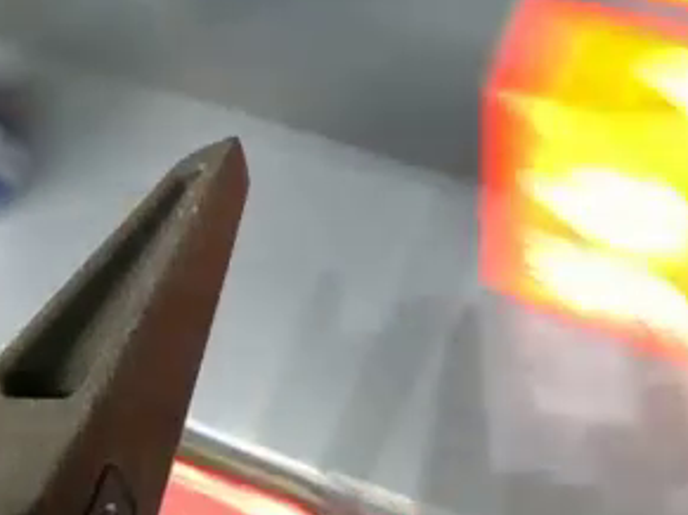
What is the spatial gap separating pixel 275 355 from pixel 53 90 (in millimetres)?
174

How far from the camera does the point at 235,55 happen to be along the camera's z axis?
1.182 ft

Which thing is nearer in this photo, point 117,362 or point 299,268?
point 117,362

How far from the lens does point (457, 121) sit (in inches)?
12.63

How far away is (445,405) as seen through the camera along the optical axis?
261 mm

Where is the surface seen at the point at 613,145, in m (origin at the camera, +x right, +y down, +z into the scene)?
(0.074, -0.031, 0.202)

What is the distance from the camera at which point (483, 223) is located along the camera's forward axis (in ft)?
0.96

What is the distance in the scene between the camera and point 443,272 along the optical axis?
0.29m

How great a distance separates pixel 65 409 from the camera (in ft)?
0.26

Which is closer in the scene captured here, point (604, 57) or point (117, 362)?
point (117, 362)

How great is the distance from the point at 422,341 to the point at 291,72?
0.14m

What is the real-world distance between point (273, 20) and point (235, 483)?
21.1 centimetres

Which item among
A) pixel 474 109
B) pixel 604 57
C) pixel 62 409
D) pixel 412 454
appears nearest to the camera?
pixel 62 409

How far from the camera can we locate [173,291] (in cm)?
9.7

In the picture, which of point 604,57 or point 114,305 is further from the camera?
point 604,57

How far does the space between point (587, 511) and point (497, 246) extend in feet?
0.32

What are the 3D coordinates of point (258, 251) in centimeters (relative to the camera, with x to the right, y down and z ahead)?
(-3.0, -0.3, 30.5)

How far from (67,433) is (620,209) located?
182mm

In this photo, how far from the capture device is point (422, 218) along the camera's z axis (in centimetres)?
29.9

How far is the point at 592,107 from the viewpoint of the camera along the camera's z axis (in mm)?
195

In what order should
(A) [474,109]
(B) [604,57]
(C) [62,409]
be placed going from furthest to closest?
(A) [474,109], (B) [604,57], (C) [62,409]

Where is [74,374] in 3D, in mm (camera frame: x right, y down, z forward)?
(-26, 12, 86)
